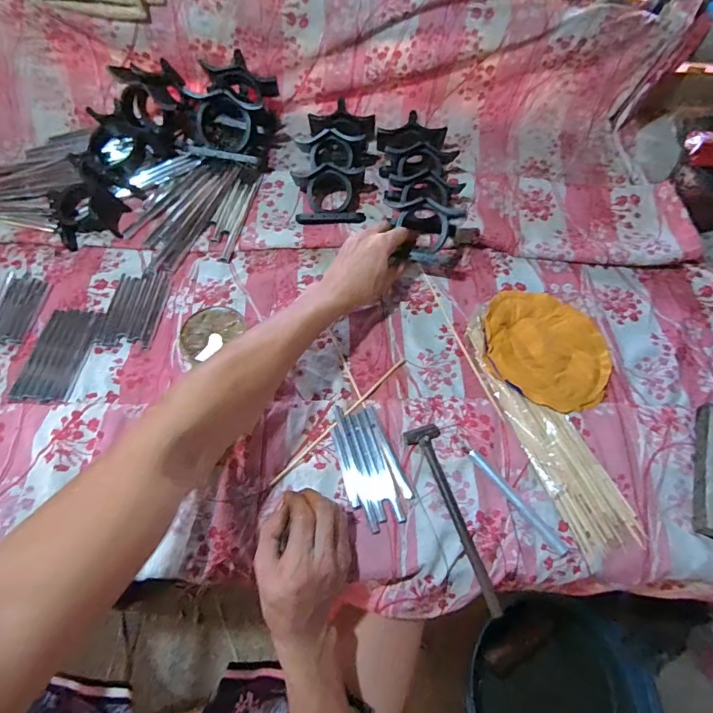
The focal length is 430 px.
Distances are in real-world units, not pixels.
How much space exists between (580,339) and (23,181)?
0.884 meters

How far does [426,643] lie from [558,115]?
104.9 centimetres

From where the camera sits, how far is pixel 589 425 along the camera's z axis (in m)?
0.501

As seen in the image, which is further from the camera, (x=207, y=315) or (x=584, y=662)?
(x=584, y=662)

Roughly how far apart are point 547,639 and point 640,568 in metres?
0.637

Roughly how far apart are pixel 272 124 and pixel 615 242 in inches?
23.66

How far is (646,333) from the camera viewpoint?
0.577 metres

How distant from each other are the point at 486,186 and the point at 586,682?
967 mm

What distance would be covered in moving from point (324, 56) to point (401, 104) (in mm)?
151

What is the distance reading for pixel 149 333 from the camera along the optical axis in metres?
0.558

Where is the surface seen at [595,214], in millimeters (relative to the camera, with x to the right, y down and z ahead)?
(373, -222, 674)

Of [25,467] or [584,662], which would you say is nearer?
[25,467]

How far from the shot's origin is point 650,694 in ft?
2.567

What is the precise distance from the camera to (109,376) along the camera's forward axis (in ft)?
1.695

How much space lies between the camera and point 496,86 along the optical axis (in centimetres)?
73.8

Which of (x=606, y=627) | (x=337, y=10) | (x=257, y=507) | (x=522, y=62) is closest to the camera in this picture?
(x=257, y=507)

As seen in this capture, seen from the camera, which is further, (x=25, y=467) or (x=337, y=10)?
(x=337, y=10)

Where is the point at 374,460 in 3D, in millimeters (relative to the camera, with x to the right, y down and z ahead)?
(20, 114, 473)

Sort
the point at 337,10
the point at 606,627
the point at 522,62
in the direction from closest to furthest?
the point at 337,10, the point at 522,62, the point at 606,627

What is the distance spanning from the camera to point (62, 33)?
2.188ft

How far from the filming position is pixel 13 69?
0.699 m

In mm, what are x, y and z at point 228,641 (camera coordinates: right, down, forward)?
(-269, 600, 908)

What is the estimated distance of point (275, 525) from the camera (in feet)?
1.319
